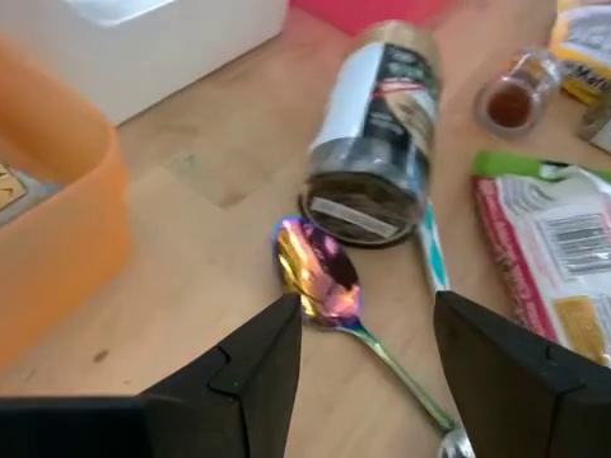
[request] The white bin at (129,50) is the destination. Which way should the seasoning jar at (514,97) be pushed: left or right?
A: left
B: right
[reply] A
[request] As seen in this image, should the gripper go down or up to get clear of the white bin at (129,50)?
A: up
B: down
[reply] B
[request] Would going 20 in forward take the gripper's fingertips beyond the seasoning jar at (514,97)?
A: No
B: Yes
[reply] B
